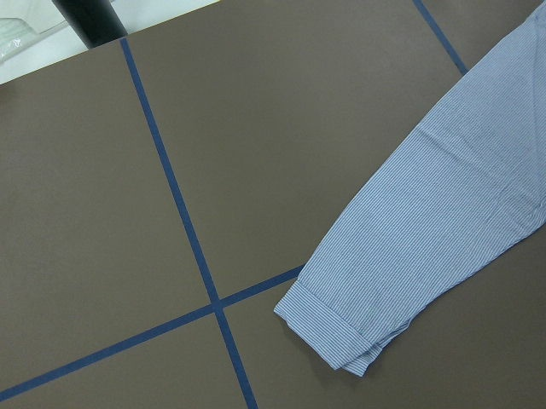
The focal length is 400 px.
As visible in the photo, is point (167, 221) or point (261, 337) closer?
point (261, 337)

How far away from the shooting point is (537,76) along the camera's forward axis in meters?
0.51

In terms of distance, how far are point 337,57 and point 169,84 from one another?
229mm

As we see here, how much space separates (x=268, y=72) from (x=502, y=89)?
301mm

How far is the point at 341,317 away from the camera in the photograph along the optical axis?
17.07 inches

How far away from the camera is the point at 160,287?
45.7 centimetres

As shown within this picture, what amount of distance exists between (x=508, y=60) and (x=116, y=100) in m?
0.52

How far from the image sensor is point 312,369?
424 mm

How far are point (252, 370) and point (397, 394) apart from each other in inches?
6.04

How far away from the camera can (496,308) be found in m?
0.43

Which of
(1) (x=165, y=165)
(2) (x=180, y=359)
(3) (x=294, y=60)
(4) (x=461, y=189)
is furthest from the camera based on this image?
(3) (x=294, y=60)

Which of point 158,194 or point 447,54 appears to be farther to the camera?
point 447,54

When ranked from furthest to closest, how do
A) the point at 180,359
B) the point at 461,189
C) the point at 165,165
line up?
the point at 165,165 → the point at 461,189 → the point at 180,359

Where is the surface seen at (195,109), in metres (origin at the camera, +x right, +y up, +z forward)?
(-0.102, 0.128, 0.522)

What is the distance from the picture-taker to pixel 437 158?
48.3 cm

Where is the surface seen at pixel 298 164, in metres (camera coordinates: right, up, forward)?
(0.031, 0.052, 0.492)

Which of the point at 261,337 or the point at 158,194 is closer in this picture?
the point at 261,337

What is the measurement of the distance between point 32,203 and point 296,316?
0.35m

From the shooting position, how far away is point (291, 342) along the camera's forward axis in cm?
43.3

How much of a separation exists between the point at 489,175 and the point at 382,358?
0.25m

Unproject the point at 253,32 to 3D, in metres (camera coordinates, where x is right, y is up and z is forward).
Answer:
(-0.027, 0.243, 0.553)

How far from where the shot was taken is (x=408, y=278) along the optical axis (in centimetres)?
44.4

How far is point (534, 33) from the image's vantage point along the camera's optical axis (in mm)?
519
